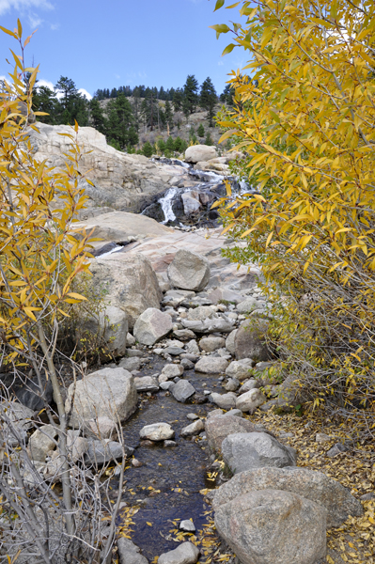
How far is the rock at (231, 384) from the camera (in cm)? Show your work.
Opposite edges: (224, 385), (239, 385)
True span: about 23.2 cm
Span in pixels = 239 - 224 = 15 px
Focal length: about 380 px
Depth = focal length * true span / span in pixels = 380 * 23.2 / 15 = 587.7 cm
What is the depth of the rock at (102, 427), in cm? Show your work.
Opposite edges: (84, 432), (116, 432)
True span: about 38.6 cm
Span in pixels = 116 - 84 = 32 px
Depth = focal length * true span / span in pixels = 380 * 38.6 / 32 = 458.4 cm
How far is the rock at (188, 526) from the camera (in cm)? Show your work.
Opposite edges: (179, 527), (195, 527)
True span: about 14.0 cm
Span in pixels = 195 - 179 = 16 px
Depth = focal length * true span / span in pixels = 380 * 14.0 / 16 = 332.5 cm
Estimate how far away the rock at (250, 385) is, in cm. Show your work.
Opposite edges: (238, 391), (259, 383)
True span: about 33.7 cm
Span in pixels = sqrt((259 - 238)^2 + (391 - 383)^2) = 22 px
Depth = focal length * true span / span in pixels = 380 * 33.7 / 22 = 582.1 cm
